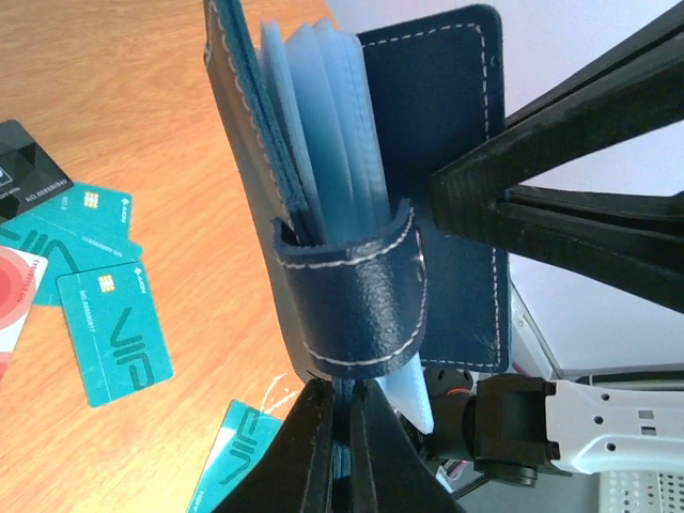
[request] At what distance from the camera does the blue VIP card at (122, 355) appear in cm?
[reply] 27.5 centimetres.
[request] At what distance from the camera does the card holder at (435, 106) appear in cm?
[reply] 9.6 centimetres.
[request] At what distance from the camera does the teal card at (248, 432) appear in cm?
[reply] 32.1 centimetres.
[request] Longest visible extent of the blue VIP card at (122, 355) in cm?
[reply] 8.4 centimetres.
